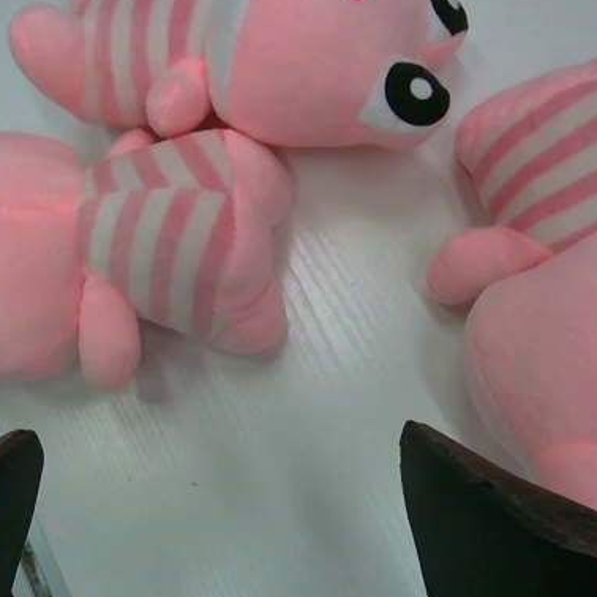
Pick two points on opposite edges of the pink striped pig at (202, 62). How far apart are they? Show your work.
Real size ≈ 19.2 cm
Endpoints: (18, 62), (443, 62)
Size in pixels = 443 − 18 = 425 px
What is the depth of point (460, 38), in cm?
28.9
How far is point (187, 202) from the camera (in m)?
0.24
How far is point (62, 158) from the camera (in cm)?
26.8
